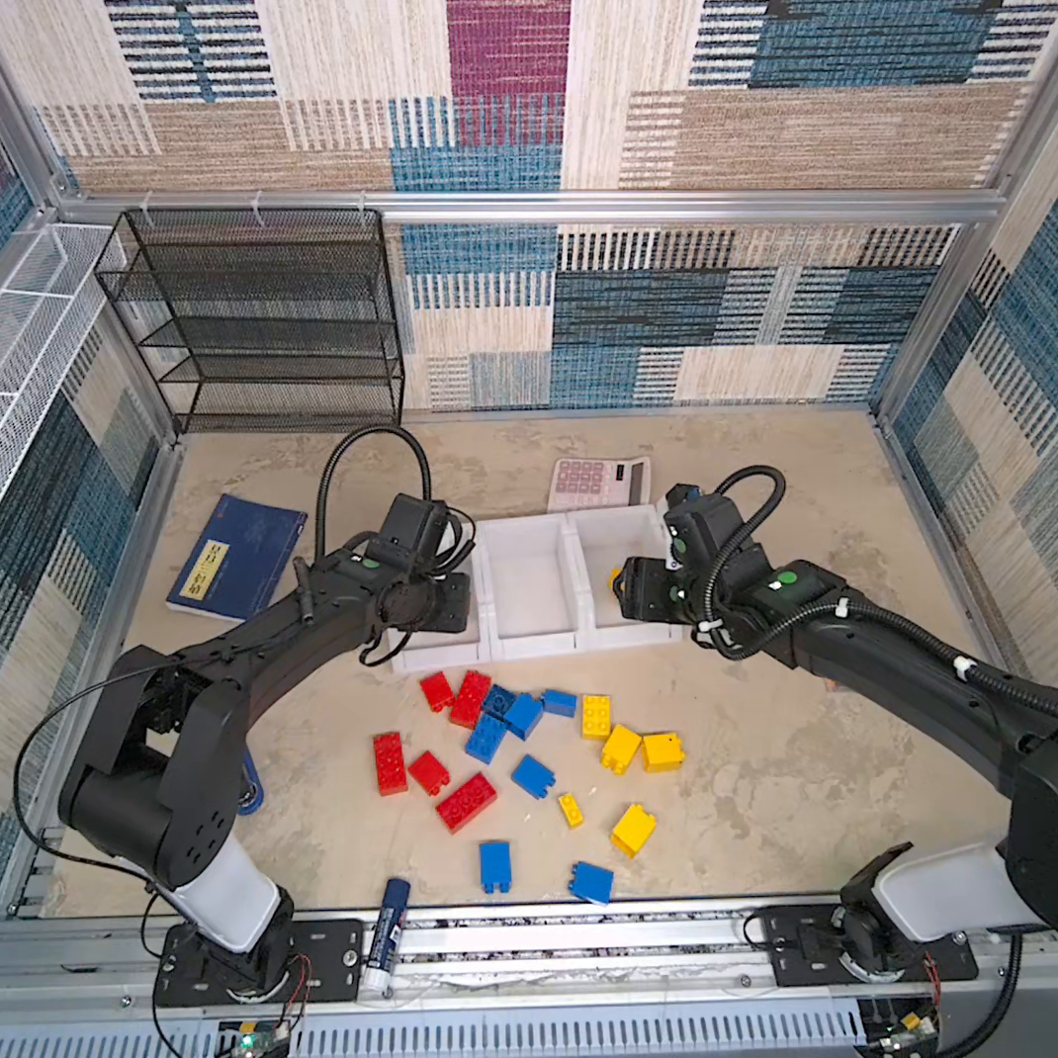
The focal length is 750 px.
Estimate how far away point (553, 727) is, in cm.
89.9
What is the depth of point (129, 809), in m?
0.46
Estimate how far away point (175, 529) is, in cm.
109.5
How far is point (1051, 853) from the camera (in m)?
0.44
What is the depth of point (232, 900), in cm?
59.2
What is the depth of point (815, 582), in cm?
61.6
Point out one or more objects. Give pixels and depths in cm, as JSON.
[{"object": "red lego low brick", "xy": [476, 793], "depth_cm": 83.5}, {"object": "yellow lego right brick", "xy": [662, 752], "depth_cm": 85.6}, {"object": "blue glue stick", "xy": [397, 892], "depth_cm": 78.3}, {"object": "pink calculator", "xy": [577, 482], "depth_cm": 112.0}, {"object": "black mesh shelf rack", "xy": [253, 320], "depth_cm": 112.0}, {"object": "blue lego centre brick", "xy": [534, 777], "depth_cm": 86.2}]
